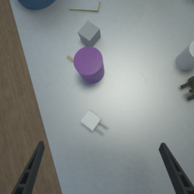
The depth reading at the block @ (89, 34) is 26.7 cm.
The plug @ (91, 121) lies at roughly 25.5 cm from the camera.
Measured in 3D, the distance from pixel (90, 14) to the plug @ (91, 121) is 21.4 cm.
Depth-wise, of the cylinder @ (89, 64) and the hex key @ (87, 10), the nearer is the cylinder.
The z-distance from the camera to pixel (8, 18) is 112.9 cm.
